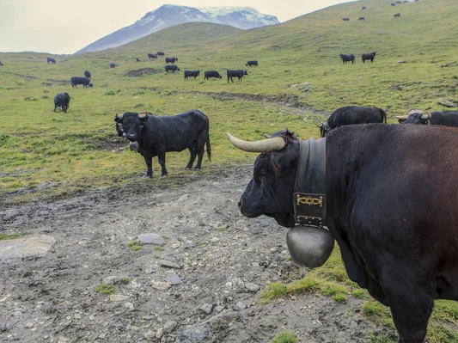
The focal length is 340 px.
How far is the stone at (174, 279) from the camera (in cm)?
515.6
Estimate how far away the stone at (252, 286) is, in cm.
476.8
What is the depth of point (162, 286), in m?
4.99
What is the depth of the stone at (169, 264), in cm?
552.7
